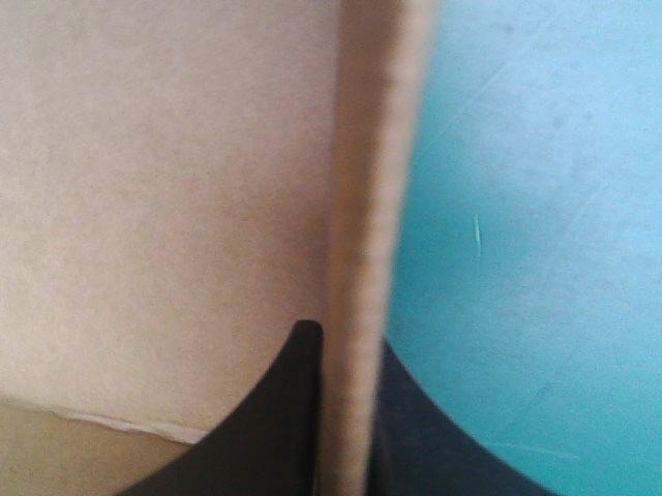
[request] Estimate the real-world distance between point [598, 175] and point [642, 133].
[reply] about 15 millimetres
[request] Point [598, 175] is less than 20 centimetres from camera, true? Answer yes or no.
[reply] yes
